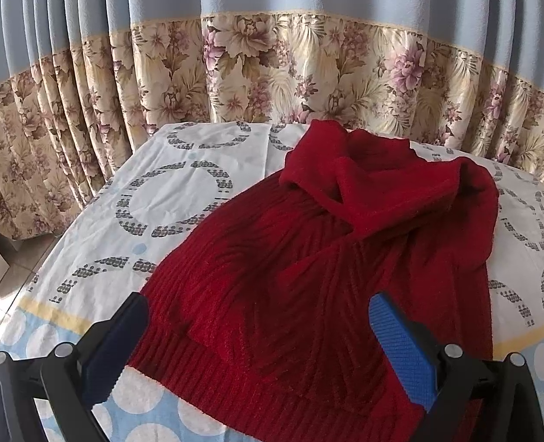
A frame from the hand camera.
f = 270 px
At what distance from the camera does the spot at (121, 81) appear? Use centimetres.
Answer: 59.4 centimetres
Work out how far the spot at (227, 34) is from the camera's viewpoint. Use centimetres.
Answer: 53.4 centimetres
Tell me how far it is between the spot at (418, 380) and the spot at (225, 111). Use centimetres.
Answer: 72.0 centimetres
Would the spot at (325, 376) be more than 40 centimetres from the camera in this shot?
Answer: no
